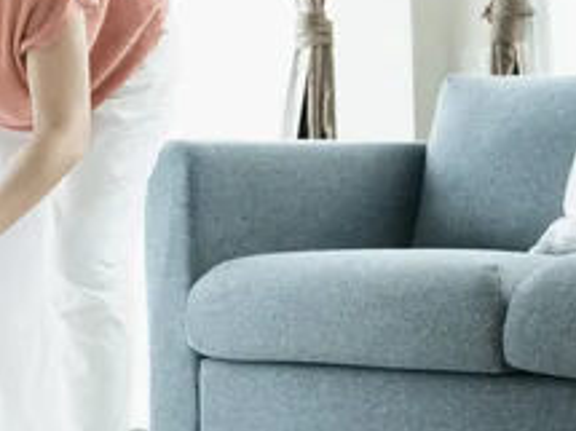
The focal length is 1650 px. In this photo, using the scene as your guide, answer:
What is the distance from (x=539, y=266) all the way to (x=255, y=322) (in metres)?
0.52

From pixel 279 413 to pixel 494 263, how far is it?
18.5 inches

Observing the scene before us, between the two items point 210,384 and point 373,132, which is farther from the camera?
point 373,132

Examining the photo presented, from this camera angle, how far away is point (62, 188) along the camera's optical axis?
2289 millimetres

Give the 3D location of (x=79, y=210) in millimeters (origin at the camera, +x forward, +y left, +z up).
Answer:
(2287, 290, 8)

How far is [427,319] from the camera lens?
8.02ft

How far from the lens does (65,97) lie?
2.00 metres

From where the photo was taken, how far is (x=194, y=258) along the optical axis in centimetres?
288

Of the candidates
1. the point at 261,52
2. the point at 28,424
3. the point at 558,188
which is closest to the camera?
the point at 28,424

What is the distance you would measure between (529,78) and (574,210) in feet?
1.63

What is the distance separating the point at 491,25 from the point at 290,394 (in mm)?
1617

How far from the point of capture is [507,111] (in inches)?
126

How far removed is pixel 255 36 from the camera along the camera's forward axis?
4.21 m

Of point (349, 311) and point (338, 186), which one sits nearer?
point (349, 311)

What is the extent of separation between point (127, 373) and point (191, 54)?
1853 mm

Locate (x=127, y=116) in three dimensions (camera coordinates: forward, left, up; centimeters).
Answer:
(231, 23, 14)

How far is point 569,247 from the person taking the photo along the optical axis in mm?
2747

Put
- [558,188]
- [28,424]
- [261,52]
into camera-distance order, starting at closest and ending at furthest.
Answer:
1. [28,424]
2. [558,188]
3. [261,52]

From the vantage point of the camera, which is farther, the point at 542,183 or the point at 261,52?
the point at 261,52

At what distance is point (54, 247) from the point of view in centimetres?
231

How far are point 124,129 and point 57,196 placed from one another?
0.13 m

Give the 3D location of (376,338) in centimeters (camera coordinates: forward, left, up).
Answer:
(251, -13, -19)

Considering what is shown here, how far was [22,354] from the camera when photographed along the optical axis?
244cm
